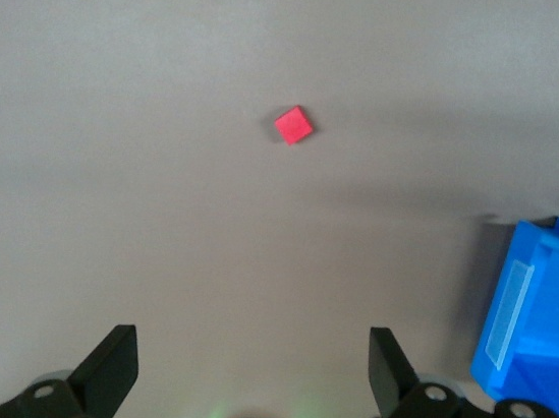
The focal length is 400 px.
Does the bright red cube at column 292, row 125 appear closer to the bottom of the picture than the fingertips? no
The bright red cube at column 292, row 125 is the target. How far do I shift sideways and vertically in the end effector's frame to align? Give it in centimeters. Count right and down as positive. 2.6, -12.9
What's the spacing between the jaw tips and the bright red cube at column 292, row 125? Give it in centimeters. 35.1
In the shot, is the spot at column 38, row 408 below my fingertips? yes
